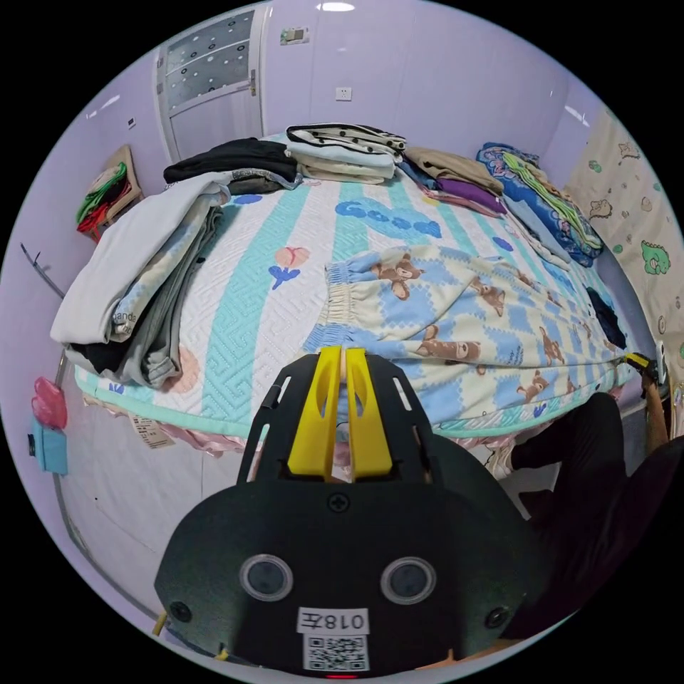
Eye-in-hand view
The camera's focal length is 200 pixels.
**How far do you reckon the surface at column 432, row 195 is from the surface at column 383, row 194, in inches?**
It comes to 11.2 inches.

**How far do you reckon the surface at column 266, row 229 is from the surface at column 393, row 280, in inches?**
It comes to 15.9 inches.

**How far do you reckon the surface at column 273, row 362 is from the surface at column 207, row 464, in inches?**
It comes to 41.3 inches.

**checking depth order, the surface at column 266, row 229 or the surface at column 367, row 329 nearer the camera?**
Going with the surface at column 367, row 329.

